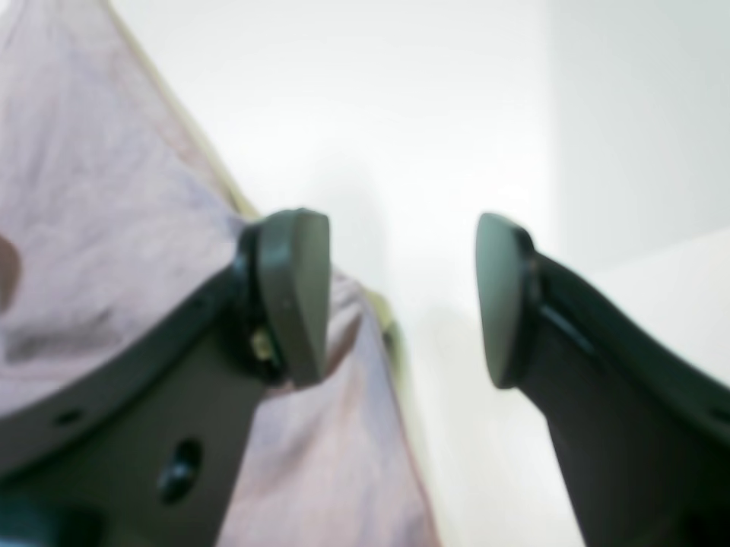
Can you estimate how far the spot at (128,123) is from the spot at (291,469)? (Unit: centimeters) 15.4
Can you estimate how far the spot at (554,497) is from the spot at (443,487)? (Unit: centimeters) 4.2
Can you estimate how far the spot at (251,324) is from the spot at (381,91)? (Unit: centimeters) 13.1
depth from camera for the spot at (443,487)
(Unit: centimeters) 15.1
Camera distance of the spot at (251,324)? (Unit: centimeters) 9.0
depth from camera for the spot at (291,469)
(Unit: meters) 0.154
